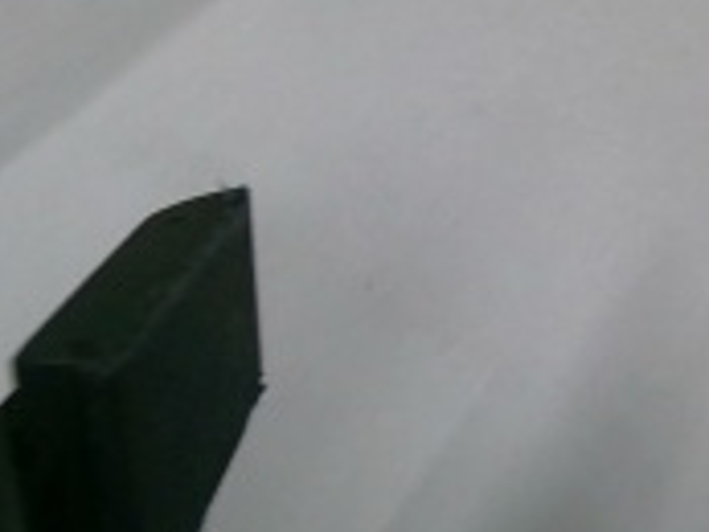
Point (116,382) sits 2.7 inches from the camera.
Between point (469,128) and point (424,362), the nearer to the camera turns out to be point (424,362).
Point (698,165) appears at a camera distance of 7.2 inches.
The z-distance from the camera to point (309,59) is 7.9 inches.
